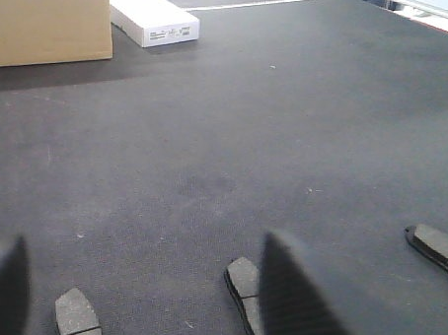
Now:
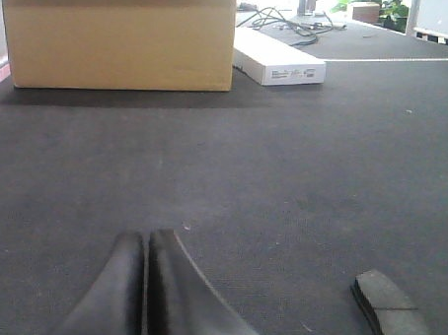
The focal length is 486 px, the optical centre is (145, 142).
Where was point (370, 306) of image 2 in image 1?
[239, 296]
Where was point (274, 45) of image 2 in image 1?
[150, 1]
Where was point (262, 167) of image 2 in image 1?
[146, 151]
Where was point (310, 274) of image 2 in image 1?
[190, 267]
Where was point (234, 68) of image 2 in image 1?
[114, 31]
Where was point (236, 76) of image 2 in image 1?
[117, 37]
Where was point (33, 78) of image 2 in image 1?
out of view
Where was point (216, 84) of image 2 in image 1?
[98, 52]
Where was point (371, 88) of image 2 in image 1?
[241, 41]
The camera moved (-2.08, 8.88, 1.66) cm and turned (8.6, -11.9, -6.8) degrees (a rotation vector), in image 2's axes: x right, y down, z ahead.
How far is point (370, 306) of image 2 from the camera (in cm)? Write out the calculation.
Same point in image 1: (239, 296)
Lens distortion: small
Without the rotation = (239, 296) rotated by (-8.6, 11.9, 6.8) degrees = (333, 412)
Disparity in y = 412 - 306 = 106 px
Pixels from centre = 412 - 142 = 270 px
Depth = (focal length · move down - pixels from centre · move ahead) / disparity = (486 · 8.88 - 270 · 1.66) / 106 = (4315.68 - 448.2) / 106 = 3867.48 / 106 = 36.5 cm
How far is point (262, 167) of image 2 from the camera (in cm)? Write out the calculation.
Same point in image 1: (146, 151)
Lens distortion: small
Without the rotation = (146, 151) rotated by (-8.6, 11.9, 6.8) degrees = (244, 232)
Disparity in y = 232 - 167 = 65 px
Pixels from centre = 232 - 142 = 90 px
Depth = (focal length · move down - pixels from centre · move ahead) / disparity = (486 · 8.88 - 90 · 1.66) / 65 = (4315.68 - 149.4) / 65 = 4166.28 / 65 = 64.1 cm
